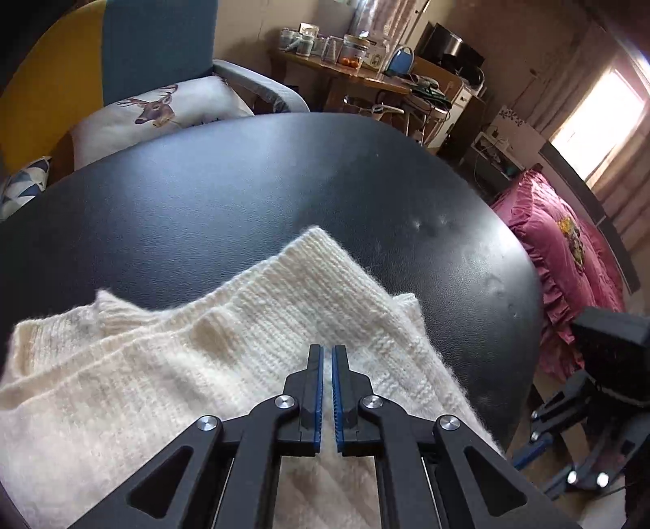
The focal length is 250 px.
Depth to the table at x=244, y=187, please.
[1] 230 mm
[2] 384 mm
[1] 230 mm
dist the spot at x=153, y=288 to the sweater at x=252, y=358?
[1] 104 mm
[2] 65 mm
[1] 104 mm
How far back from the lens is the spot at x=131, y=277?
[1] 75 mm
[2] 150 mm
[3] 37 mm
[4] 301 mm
[2] 150 mm
